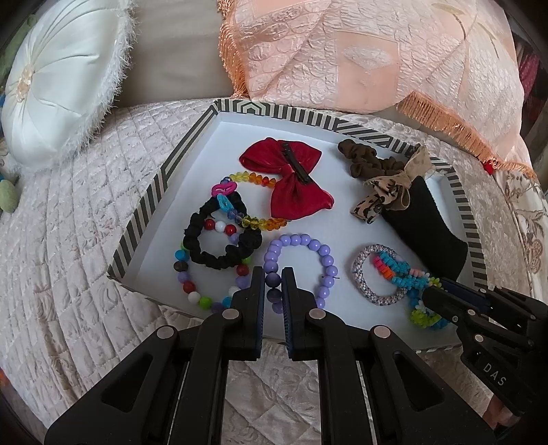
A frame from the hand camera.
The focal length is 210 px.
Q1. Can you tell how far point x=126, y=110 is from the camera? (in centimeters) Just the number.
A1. 29.8

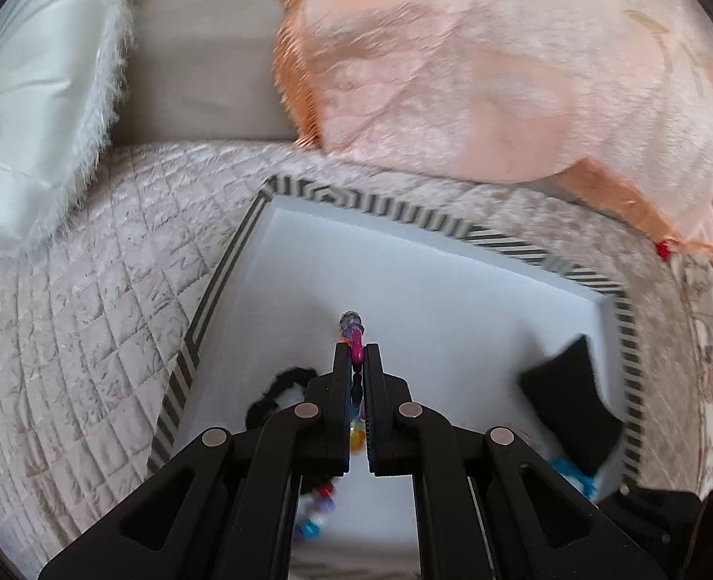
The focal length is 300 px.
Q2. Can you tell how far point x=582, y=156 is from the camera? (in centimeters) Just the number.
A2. 21.6

